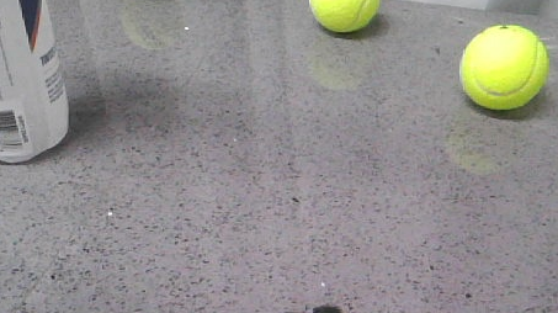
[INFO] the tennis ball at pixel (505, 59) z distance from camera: 466 mm
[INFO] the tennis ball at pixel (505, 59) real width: 66 mm
